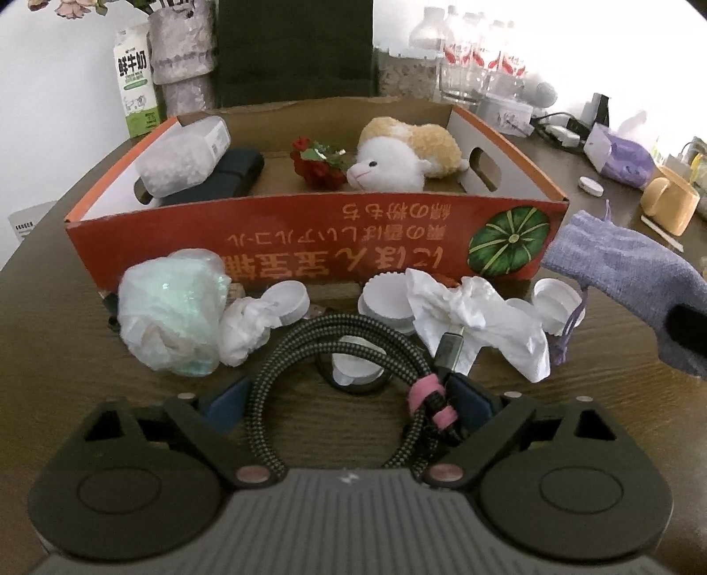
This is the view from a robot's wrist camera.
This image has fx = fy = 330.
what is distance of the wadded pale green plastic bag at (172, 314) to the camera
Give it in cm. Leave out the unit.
13.1
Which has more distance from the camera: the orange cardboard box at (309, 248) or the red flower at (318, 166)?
red flower
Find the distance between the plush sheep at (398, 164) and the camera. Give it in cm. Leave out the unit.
24.8
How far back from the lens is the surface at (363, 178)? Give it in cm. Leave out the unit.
25.1
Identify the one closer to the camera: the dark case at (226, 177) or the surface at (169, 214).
surface at (169, 214)
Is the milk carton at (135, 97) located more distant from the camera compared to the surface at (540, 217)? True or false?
True
